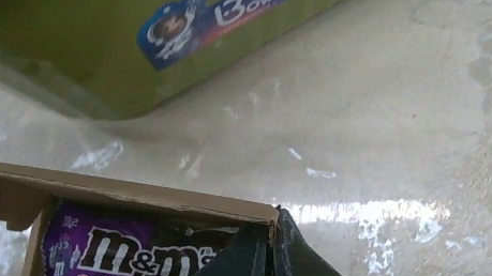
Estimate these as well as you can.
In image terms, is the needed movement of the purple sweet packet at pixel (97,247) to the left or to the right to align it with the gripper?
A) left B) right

B

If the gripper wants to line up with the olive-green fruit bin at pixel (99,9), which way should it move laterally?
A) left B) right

A

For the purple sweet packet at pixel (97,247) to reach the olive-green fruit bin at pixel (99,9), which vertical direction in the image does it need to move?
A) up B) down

A

